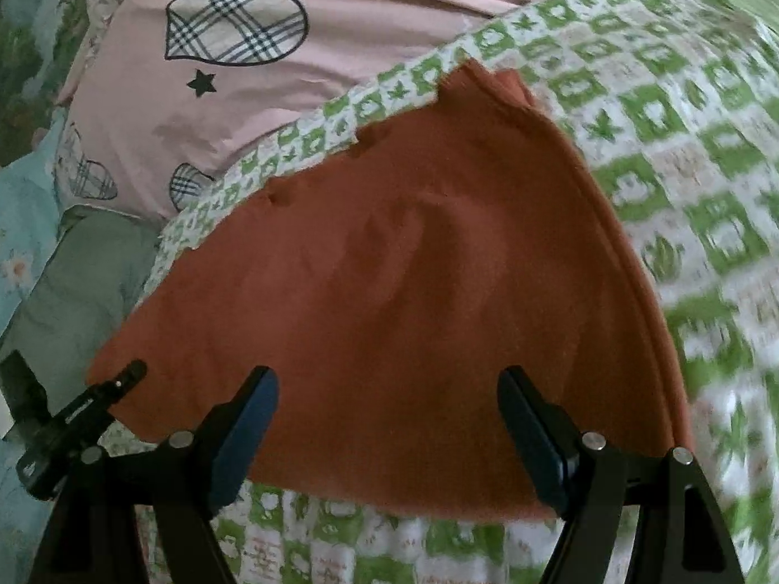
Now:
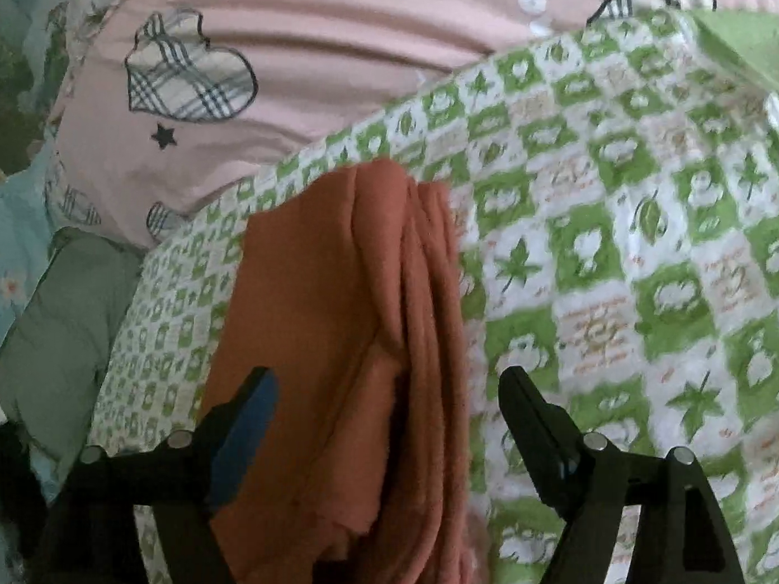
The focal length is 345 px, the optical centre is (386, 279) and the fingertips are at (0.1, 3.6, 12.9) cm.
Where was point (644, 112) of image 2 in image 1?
[667, 34]
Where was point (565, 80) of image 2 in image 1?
[597, 18]
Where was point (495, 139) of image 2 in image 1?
[552, 55]
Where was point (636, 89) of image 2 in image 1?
[655, 22]
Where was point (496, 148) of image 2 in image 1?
[556, 59]
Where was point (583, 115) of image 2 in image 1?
[620, 37]
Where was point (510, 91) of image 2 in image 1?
[552, 27]
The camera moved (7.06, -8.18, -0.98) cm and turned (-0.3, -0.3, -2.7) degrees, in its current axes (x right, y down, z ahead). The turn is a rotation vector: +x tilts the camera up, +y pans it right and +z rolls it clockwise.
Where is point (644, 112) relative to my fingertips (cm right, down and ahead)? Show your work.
Match in image 1: (667, 34)
Lens distortion: too large to triangulate
Depth ≈ 16.2 cm
Right of the camera ≈ 17.4 cm
Down from the camera ≈ -11.3 cm
From the fingertips = (right, down, depth) - fingertips = (17.4, -11.3, 16.2) - (0.1, 3.6, 12.9) = (17.3, -14.9, 3.3) cm
Is that point where the fingertips would close? no
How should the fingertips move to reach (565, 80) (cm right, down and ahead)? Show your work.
Match in image 1: (597, 18)
Lens distortion: too large to triangulate
Depth ≈ 21.9 cm
Right of the camera ≈ 14.7 cm
Down from the camera ≈ -16.3 cm
From the fingertips = (right, down, depth) - fingertips = (14.7, -16.3, 21.9) - (0.1, 3.6, 12.9) = (14.6, -19.9, 9.0) cm
Is that point where the fingertips would close? no
